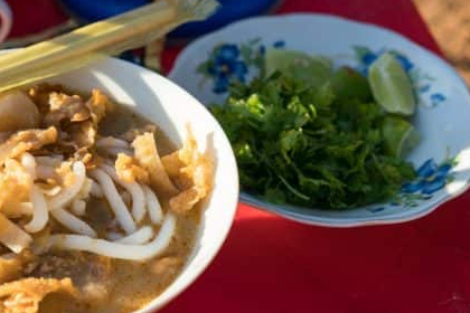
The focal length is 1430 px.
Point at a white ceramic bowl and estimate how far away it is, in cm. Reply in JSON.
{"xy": [125, 94], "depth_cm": 62.2}
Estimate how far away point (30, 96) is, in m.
0.623
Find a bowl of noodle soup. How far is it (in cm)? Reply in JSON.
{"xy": [57, 215], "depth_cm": 56.6}
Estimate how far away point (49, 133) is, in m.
0.593
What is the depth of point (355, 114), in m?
0.651
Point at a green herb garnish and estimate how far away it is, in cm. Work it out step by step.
Position in the image: (316, 140)
Opposite edges: (213, 110), (412, 167)
Span in the image = √((412 − 213)² + (167 − 110)²) = 207 px
Actual span ≈ 9.0 cm
Depth = focal length × actual span ÷ span in the image = 1430 × 9.0 ÷ 207 = 62.2 cm
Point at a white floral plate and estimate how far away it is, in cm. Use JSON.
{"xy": [358, 51], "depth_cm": 68.9}
